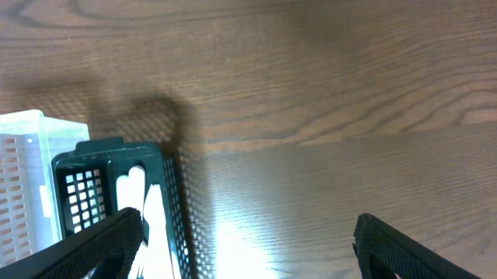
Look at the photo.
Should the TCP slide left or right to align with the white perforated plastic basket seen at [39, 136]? left
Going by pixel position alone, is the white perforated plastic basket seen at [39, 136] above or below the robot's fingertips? Above.
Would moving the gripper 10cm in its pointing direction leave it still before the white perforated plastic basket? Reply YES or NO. YES.
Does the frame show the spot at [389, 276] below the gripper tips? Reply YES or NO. YES.
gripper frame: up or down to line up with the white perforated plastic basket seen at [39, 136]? Down.
